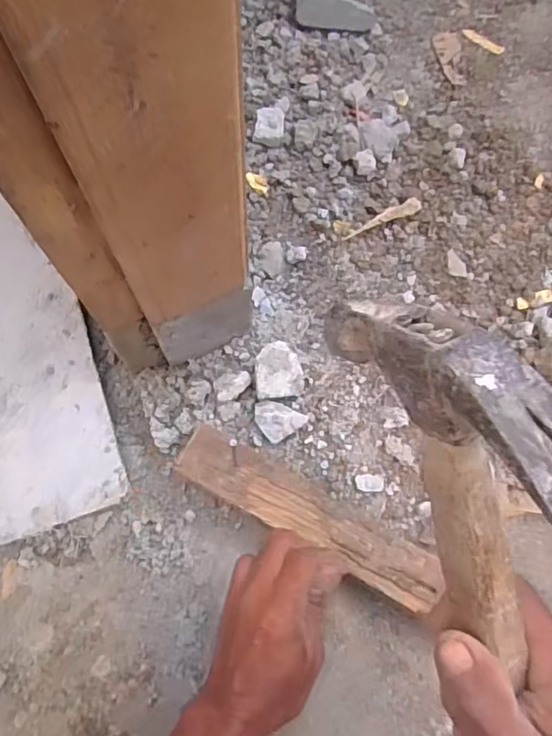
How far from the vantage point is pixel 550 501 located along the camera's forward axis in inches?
6.72

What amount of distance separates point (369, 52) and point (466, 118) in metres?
0.15

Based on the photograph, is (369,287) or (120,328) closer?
(120,328)

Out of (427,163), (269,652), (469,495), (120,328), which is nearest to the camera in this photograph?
(469,495)

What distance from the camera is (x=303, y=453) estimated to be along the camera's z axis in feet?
1.92

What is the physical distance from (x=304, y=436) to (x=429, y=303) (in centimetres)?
20.2

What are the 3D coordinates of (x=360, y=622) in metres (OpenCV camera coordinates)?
(0.082, 0.247, 0.541)

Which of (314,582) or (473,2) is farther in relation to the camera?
(473,2)

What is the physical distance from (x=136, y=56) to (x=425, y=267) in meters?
0.46

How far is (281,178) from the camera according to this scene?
2.096ft

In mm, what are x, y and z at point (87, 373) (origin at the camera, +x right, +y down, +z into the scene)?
(-199, 6, 590)

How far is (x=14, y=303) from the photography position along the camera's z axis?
2.011 ft

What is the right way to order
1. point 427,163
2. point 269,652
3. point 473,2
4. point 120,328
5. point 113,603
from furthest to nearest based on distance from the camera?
point 473,2, point 427,163, point 113,603, point 120,328, point 269,652

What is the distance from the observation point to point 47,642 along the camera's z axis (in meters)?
0.56

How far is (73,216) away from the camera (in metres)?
0.32

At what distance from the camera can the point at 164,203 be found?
32.8cm

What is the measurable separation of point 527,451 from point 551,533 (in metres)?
0.45

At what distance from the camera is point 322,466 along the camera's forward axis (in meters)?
0.58

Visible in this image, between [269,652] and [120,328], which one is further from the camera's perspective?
[120,328]

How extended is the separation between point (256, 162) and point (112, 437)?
0.35 metres

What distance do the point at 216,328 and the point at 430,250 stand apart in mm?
263

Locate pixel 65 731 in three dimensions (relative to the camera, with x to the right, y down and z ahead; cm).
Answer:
(-20.2, 34.9, 53.5)

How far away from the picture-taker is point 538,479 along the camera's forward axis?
0.565 ft
